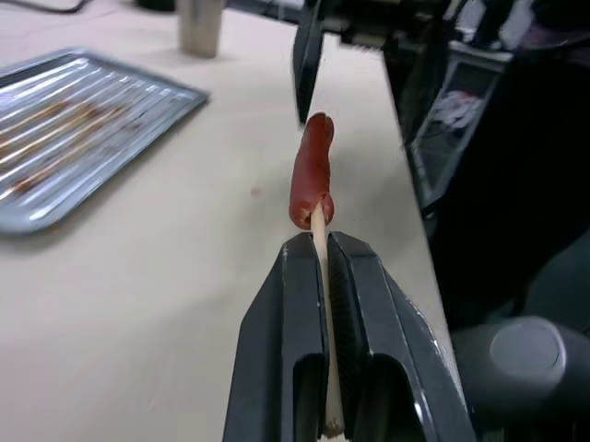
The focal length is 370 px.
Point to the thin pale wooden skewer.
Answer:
(323, 253)

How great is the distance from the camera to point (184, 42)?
45.2 cm

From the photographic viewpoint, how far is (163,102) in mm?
321

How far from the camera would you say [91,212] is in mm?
203

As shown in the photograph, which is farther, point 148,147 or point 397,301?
point 148,147

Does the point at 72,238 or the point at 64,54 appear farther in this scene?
the point at 64,54

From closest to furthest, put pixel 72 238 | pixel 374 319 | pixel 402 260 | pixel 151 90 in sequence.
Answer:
pixel 374 319
pixel 72 238
pixel 402 260
pixel 151 90

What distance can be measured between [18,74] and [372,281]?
1.198ft

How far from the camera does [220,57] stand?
1.547 ft

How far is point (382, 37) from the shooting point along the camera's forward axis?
7.76 inches

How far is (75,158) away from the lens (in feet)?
0.753

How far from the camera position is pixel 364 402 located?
0.061m

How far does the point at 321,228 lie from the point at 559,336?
0.320 metres

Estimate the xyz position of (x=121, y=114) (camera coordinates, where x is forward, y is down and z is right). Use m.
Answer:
(0.287, -0.087, -0.137)

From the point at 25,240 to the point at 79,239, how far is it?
0.025 metres

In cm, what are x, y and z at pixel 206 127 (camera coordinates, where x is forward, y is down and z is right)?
(31.1, -8.3, -7.4)

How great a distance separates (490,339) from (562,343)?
57mm

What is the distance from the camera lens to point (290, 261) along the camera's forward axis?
0.249ft
